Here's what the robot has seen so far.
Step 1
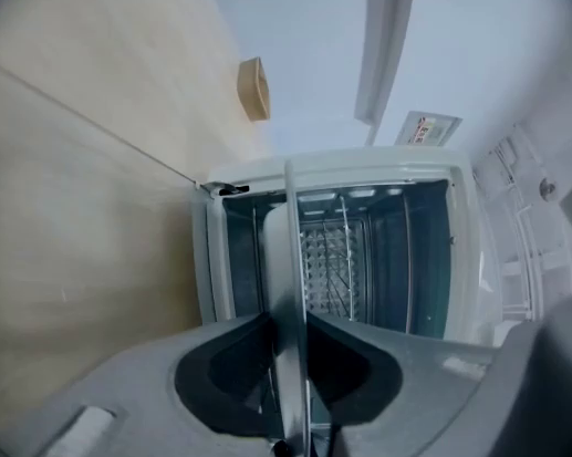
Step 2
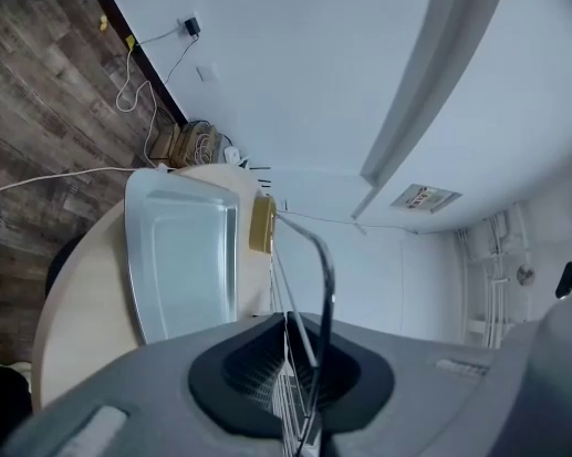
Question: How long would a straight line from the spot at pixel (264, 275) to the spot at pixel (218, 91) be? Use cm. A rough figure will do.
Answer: 98 cm

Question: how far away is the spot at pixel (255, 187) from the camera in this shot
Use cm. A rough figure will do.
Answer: 46 cm

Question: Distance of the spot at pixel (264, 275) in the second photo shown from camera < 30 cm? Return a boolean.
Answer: False

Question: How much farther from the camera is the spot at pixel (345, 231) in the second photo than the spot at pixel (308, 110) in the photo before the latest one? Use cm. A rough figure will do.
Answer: 77 cm

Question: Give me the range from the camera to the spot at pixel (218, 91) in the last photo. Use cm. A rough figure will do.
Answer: 73 cm

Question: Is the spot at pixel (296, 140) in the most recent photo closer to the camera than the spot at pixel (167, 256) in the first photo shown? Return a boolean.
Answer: False

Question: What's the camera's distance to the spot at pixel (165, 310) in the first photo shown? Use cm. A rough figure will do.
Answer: 10 cm

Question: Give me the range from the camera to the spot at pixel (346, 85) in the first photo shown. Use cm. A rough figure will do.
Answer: 90 cm

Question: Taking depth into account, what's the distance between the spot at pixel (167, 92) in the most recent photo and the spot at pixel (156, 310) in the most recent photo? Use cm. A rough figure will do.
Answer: 116 cm

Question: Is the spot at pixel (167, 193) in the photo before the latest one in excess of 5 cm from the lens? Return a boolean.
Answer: True

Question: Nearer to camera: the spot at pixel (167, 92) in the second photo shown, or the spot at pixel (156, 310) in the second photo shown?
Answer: The spot at pixel (156, 310) in the second photo shown

